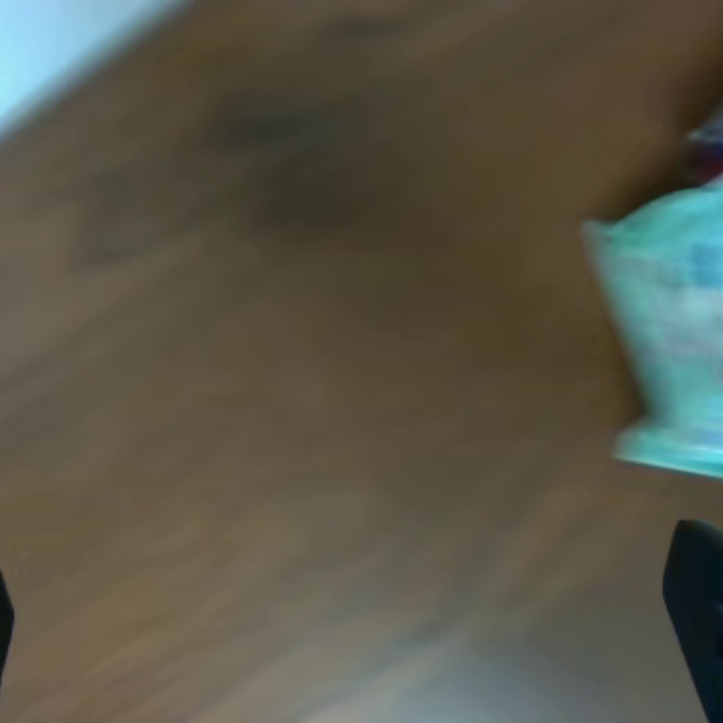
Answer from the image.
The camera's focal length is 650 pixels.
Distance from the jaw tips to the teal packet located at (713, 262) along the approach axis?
Approx. 17.2 cm.

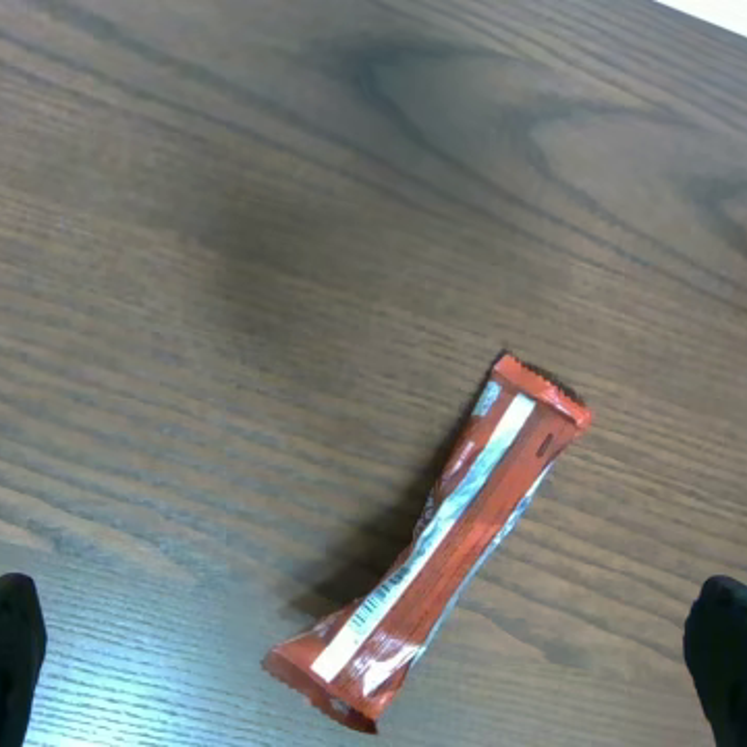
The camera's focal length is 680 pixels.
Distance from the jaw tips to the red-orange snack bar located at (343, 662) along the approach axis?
Approx. 11.1 cm.

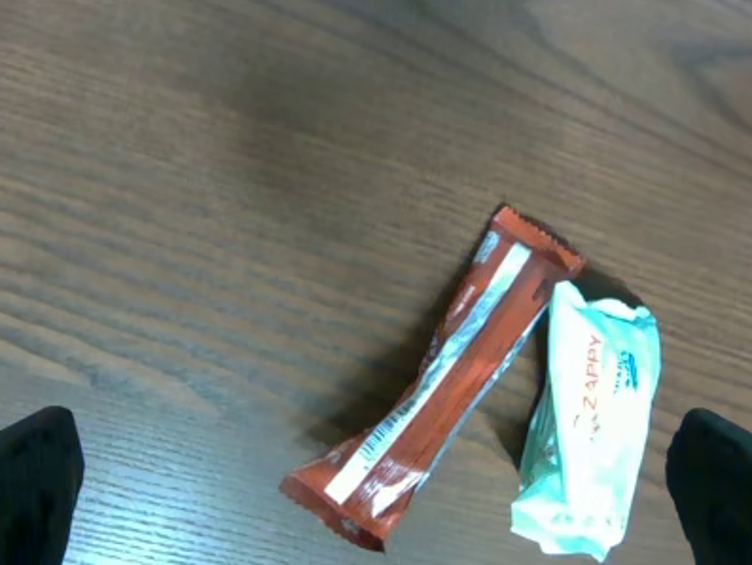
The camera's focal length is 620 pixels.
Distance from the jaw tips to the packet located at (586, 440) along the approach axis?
Approx. 12.6 cm.

